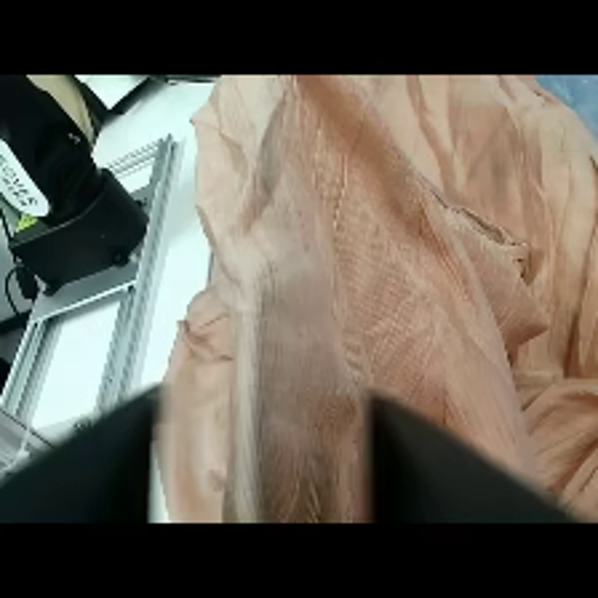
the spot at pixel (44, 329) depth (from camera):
0.730 m
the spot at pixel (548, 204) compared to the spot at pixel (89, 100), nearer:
the spot at pixel (548, 204)
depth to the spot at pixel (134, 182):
0.856 m
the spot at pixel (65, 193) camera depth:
0.669 m
